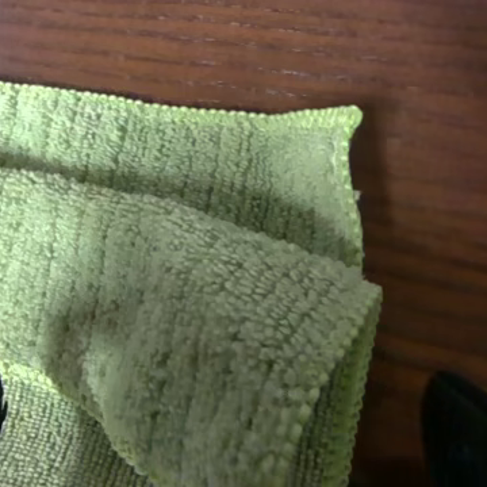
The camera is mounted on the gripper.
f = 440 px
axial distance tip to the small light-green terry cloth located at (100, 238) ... 0.025 m
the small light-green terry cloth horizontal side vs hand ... left
